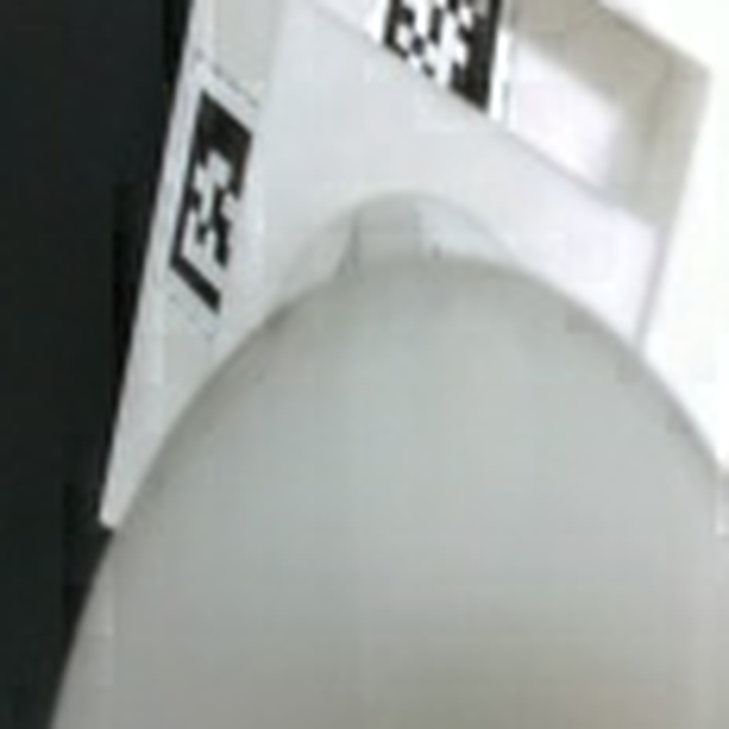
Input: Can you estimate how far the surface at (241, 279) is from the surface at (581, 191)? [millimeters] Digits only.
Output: 49
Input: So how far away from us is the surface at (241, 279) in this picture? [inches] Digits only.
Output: 5.5
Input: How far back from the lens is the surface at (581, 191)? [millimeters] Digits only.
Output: 141
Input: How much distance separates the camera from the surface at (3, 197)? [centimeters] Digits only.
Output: 20.0
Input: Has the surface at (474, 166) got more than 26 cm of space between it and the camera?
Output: nope
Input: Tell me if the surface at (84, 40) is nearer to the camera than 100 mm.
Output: nope
